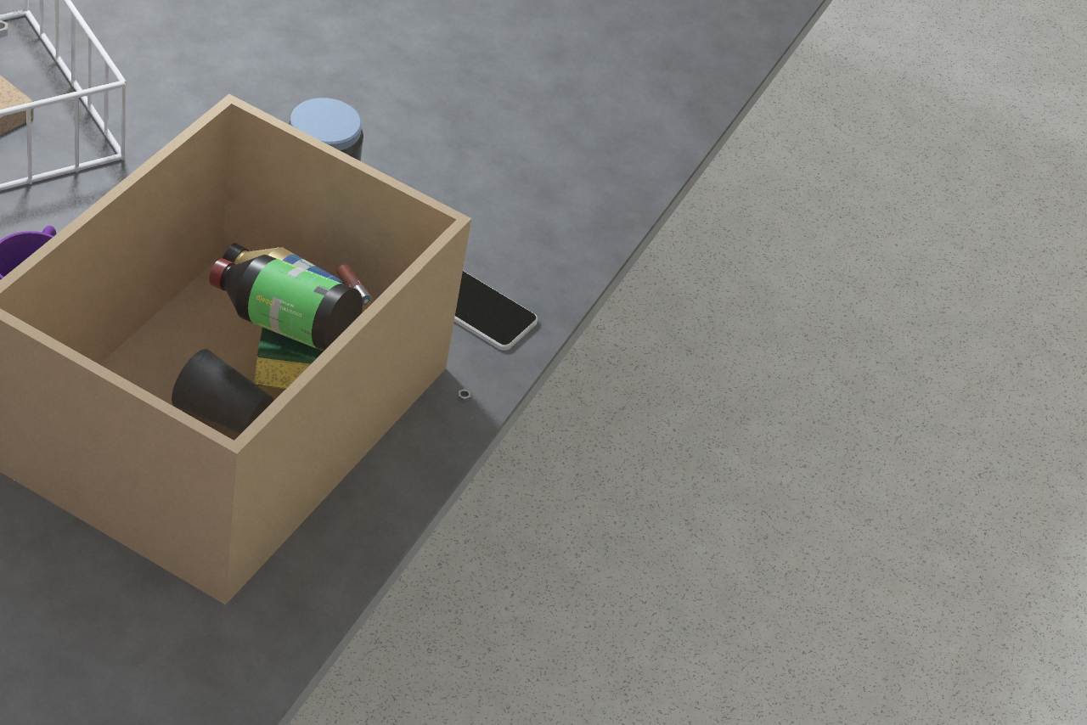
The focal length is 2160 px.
**From this vantage point, how far off is the cup near (218, 392)? In metres, please. Roughly is fine. Use a full sentence.**
From the lens, the cup near (218, 392) is about 2.2 m away.

**What is the Euclidean distance between the cup near (218, 392) and the battery near (353, 282)? In metres, please. Roughly is fine. Use a full sentence.**
A straight line from the cup near (218, 392) to the battery near (353, 282) would be 0.2 m long.

**Depth of the spot at (1031, 648) from the viewer? In metres, please. Roughly is fine. Use a full sentence.**
The spot at (1031, 648) appears at a camera distance of 3.0 m.

**Is the distance from the camera to the battery near (353, 282) greater than the distance to the spot at (671, 242)? Write 1 for yes and 0 for no.**
0

**Compare the bottle near (288, 299) with the spot at (792, 85): which one is closer to the camera? Use a full sentence.**
In the comparison between the bottle near (288, 299) and the spot at (792, 85), the closer to the camera is the bottle near (288, 299).

**depth of the spot at (401, 300)
In metres, please. Roughly is fine. Use a full sentence.**
The z-distance from the camera to the spot at (401, 300) is 2.1 m.

